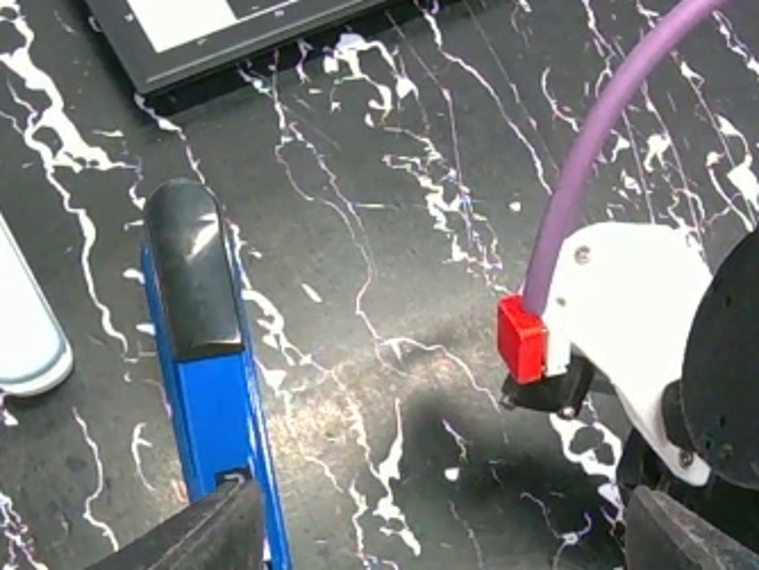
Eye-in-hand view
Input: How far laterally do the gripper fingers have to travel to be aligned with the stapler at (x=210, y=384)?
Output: 83 millimeters left
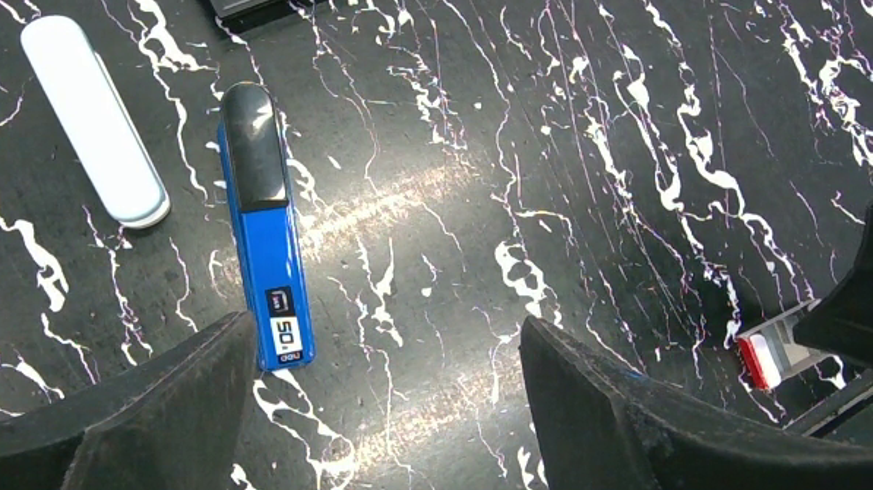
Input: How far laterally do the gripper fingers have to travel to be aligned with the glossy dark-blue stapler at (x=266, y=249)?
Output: 62 millimeters left
